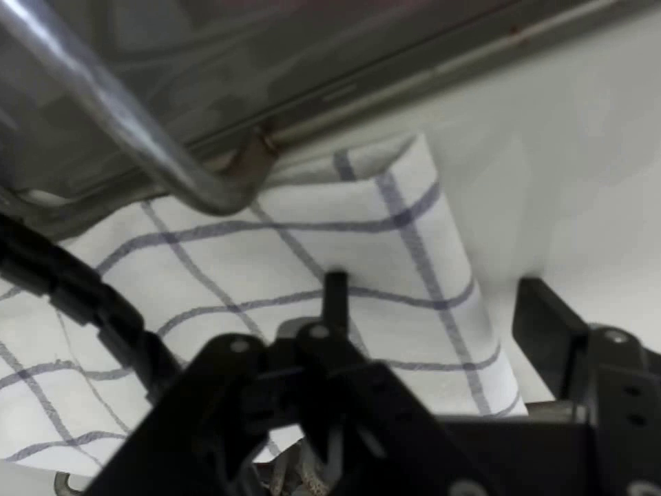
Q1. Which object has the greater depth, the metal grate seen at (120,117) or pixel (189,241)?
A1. pixel (189,241)

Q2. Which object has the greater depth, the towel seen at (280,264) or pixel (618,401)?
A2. the towel seen at (280,264)

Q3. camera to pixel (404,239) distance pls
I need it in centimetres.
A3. ~14.1 centimetres

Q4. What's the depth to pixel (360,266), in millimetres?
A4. ~154 millimetres

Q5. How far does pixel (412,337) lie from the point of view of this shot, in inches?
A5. ~6.9 inches

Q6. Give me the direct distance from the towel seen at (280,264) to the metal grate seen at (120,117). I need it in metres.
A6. ~0.081 metres

